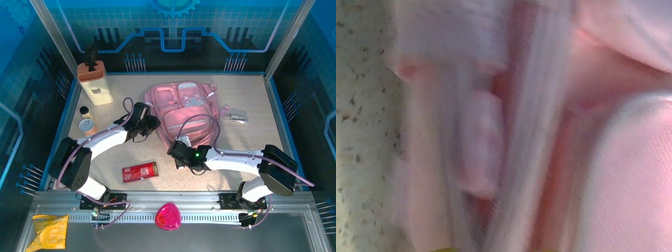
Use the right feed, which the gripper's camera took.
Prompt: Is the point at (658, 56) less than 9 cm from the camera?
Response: no

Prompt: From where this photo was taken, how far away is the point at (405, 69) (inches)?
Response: ~4.4 in

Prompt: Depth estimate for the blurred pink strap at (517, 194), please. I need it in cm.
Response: ~10.5 cm

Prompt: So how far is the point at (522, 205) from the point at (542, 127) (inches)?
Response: ~1.0 in

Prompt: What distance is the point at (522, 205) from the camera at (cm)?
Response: ~10.5 cm

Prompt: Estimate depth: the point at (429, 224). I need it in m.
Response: ~0.110 m

